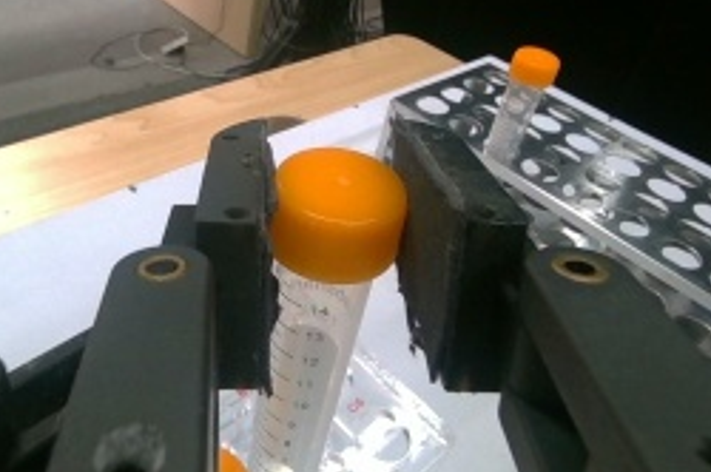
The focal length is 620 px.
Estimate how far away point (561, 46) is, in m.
1.177
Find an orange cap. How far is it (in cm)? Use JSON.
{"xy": [339, 214], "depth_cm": 9.2}
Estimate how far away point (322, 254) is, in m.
0.093
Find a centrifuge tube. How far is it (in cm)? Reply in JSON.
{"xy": [533, 63], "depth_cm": 28.6}
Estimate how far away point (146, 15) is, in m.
2.237
